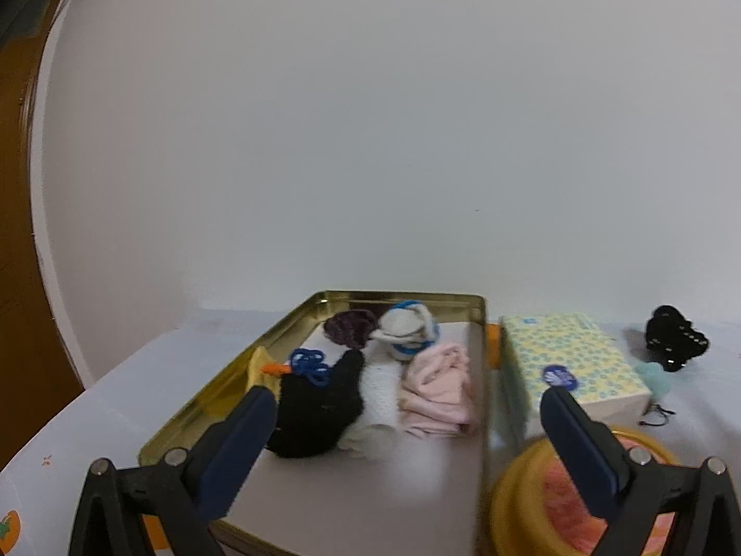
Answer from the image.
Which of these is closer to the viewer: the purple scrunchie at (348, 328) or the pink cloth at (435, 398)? The pink cloth.
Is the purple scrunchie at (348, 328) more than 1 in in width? Yep.
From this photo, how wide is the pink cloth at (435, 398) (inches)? Approximately 2.0 in.
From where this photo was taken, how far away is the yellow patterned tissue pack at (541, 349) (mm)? Approximately 218 mm.
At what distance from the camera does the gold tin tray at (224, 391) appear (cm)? Approximately 20.6 cm.
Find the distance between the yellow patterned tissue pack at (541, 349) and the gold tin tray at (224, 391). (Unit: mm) Approximately 240 mm.
